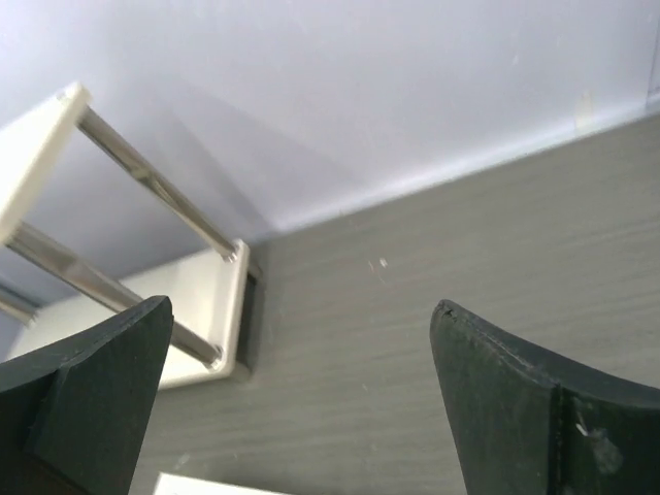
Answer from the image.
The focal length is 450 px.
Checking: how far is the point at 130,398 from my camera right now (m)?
Around 0.112 metres
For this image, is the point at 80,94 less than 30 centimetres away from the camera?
No
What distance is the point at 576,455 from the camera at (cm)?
Around 7.0 centimetres
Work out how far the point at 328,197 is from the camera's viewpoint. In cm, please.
Around 67.3 centimetres
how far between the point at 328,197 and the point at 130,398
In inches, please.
Around 22.6 inches
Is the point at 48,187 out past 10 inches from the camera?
Yes
